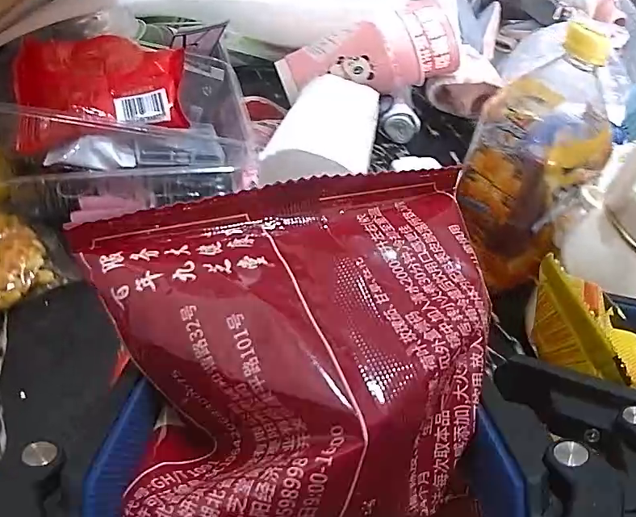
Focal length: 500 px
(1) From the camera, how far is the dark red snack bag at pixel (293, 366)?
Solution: ~3.4 inches
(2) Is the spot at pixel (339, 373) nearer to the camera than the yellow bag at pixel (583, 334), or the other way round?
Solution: the spot at pixel (339, 373)
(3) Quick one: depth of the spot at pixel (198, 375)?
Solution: ~3.5 inches
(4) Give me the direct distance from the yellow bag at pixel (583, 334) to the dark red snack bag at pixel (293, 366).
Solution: ~3.5 inches
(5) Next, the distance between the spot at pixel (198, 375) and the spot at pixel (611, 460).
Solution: ~4.0 inches
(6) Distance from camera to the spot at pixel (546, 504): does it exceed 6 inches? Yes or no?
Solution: no
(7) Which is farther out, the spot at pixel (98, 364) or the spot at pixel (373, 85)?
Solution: the spot at pixel (373, 85)
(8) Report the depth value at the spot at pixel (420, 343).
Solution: ~3.7 inches
